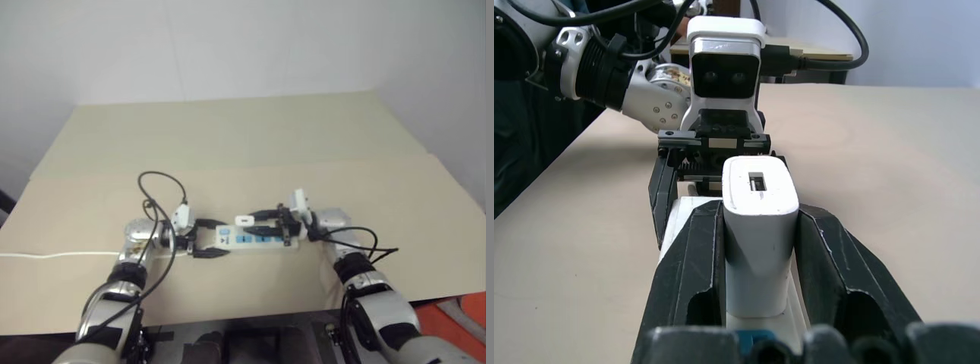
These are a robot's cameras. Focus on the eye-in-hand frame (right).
### What's the distance between the point at (739, 270) and the charger @ (755, 228)?
1. 0.030 metres 2. 0.053 metres 3. 0.017 metres
3. 0.017 metres

### Estimate how far from the lens the point at (727, 50) is.
1. 0.284 metres 2. 0.473 metres 3. 0.171 metres 4. 0.787 metres
3. 0.171 metres

### what is distance of the charger @ (755, 228) to the camera
1. 0.048 metres 2. 0.083 metres
2. 0.083 metres

